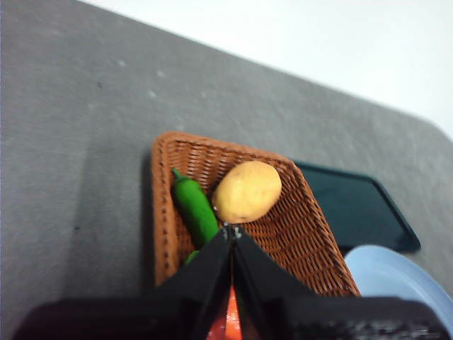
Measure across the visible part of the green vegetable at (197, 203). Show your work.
True size ≈ 3.3 cm
Edges: (179, 212), (207, 199)
Size in pixels = √((207 − 179)² + (212 − 199)²) = 31 px
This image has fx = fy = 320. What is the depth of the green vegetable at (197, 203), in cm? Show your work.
Distance = focal length × true size / size in pixels = 320 × 3.3 / 31 = 34.1 cm
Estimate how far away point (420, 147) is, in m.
0.866
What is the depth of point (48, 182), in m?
0.322
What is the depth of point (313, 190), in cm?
50.8
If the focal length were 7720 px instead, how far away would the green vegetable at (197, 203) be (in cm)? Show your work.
Distance = focal length × true size / size in pixels = 7720 × 3.3 / 31 = 821.8 cm
